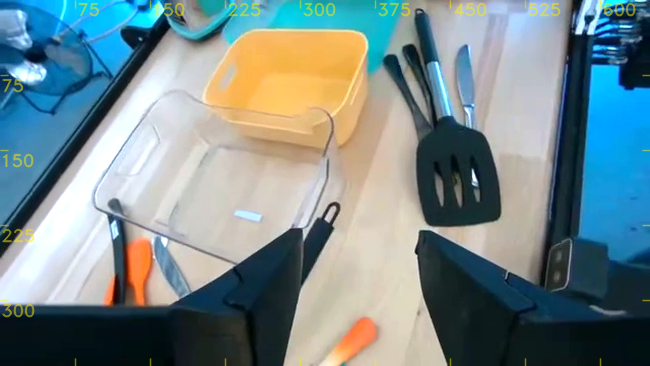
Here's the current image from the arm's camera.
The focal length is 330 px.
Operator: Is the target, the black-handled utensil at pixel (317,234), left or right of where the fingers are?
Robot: left
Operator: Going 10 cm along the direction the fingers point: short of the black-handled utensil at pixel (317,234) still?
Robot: Yes
